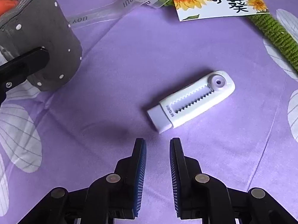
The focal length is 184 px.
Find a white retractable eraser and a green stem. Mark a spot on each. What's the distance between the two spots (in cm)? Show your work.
White retractable eraser: pixel (191, 102), depth ≈ 14.6 cm
Green stem: pixel (289, 50), depth ≈ 16.3 cm
Offset across the image ≈ 13.2 cm
Depth offset = 16.3 − 14.6 = 1.7 cm
Distance = √(offset across the image² + depth offset²) = √(13.2² + 1.7²) = 13.3 cm
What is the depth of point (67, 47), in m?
0.144
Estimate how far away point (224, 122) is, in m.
0.152
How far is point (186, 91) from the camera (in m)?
0.148
